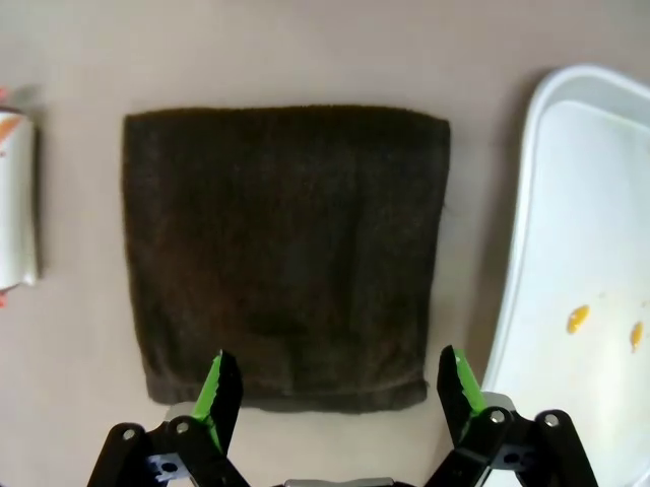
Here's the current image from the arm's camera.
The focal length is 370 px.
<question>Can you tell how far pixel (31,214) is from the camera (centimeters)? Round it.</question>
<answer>19 centimeters</answer>
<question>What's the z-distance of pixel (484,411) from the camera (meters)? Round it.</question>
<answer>0.09 meters</answer>
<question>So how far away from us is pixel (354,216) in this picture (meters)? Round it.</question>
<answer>0.18 meters</answer>
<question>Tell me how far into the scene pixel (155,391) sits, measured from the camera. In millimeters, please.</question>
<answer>197 millimeters</answer>
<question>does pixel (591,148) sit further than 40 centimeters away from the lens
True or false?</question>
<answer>false</answer>
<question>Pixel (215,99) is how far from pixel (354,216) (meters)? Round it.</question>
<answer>0.09 meters</answer>
